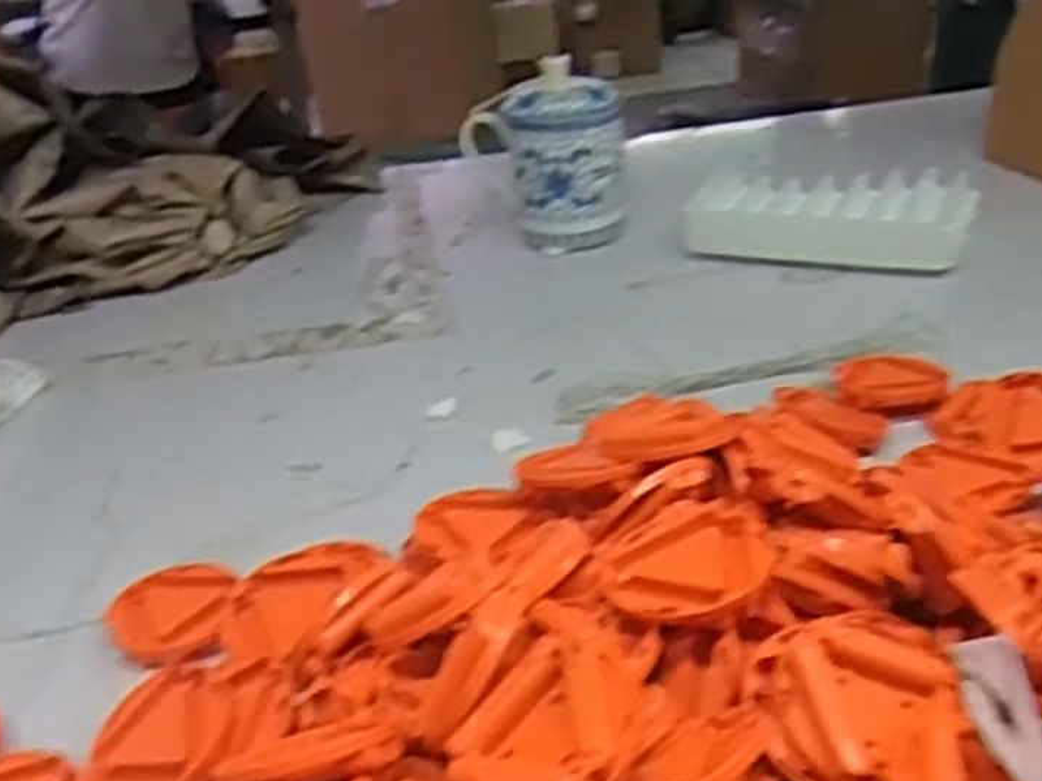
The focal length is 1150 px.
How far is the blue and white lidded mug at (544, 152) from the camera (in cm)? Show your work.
Opposite edges: (552, 55), (551, 251)
Real size ≈ 15.7 cm
Size in pixels = sqrt((552 - 551)^2 + (251 - 55)^2) = 196 px
Depth = focal length * real size / size in pixels = 1150 * 15.7 / 196 = 92.1 cm
